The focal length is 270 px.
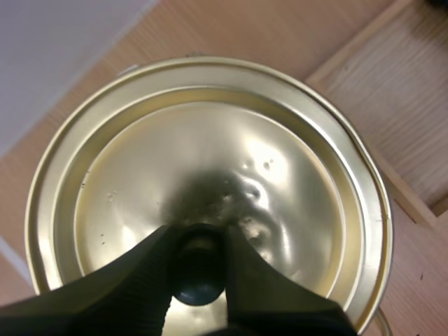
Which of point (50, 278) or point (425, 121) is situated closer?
point (50, 278)

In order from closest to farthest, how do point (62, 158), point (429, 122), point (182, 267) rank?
point (182, 267) < point (62, 158) < point (429, 122)

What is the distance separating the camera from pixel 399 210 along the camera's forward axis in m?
0.243

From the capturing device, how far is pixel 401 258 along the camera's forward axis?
245 mm

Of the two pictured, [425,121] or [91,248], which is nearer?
[91,248]

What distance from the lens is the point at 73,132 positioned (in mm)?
132

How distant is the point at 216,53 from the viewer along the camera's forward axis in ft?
0.818

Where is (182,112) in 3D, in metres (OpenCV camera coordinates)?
(-0.022, -0.026, 0.131)

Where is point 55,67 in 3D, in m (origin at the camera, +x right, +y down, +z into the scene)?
(-0.168, -0.096, 0.260)

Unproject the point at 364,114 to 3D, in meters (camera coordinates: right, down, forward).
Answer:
(0.117, -0.045, 0.233)

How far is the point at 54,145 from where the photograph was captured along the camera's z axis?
132mm

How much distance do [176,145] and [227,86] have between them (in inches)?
1.49

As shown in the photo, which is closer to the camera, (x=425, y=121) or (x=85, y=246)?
(x=85, y=246)

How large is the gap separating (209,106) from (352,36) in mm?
183

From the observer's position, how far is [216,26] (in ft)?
0.814

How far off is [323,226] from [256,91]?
0.247ft

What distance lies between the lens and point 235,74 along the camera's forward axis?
0.122 meters

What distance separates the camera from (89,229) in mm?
144

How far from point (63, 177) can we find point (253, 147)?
9.5 centimetres

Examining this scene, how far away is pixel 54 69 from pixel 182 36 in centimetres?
12.9

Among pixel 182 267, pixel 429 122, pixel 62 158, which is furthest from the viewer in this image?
pixel 429 122

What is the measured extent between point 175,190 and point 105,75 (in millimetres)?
181

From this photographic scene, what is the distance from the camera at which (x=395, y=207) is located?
0.799 feet
